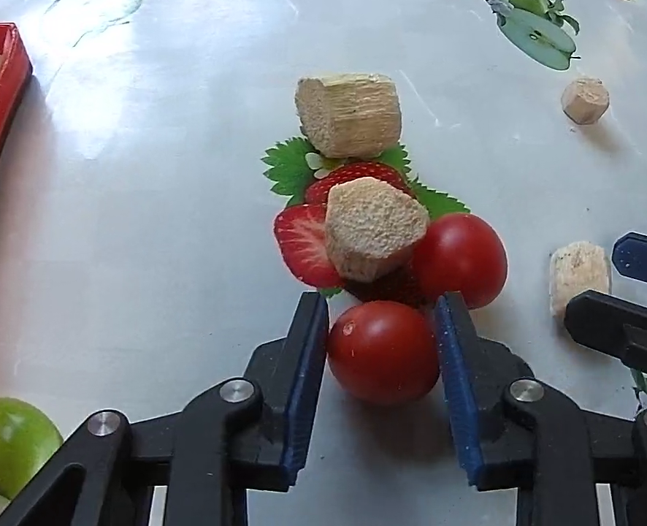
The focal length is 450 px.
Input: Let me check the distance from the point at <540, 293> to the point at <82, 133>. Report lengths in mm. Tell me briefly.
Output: The point at <82, 133> lies at a distance from the point at <540, 293> of about 198 millimetres.
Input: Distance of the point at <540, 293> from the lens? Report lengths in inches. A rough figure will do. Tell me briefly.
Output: In camera coordinates, the point at <540, 293> has a depth of 6 inches.
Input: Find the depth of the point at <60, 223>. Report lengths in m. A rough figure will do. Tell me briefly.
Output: The z-distance from the camera to the point at <60, 223> is 0.15 metres.
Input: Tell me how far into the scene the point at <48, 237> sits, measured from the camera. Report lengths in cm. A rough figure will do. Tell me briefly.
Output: Along the camera's viewing axis, the point at <48, 237> is 15 centimetres out.
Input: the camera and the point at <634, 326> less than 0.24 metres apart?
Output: Yes.
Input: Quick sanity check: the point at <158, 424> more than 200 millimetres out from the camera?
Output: No.
